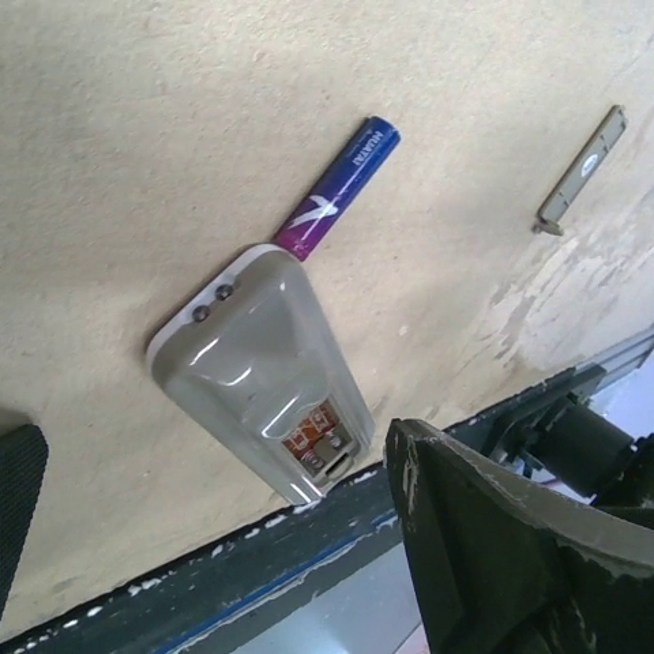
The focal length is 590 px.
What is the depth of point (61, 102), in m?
0.106
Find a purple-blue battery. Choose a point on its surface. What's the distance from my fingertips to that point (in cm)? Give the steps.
Where the fingertips would meet: at (222, 428), depth ≈ 14.8 cm
Purple-blue battery: at (375, 139), depth ≈ 15.6 cm
Forward = object depth - fingertip depth = 15.6 - 14.8 = 0.8 cm
Right of the fingertips ≈ 4.0 cm
Down from the fingertips ≈ -7.6 cm
Straight-line distance = sqrt(forward^2 + right^2 + down^2) = sqrt(0.8^2 + 4.0^2 + (-7.6)^2) = 8.6 cm
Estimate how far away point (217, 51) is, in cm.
11.9
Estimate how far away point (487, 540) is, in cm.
9.2
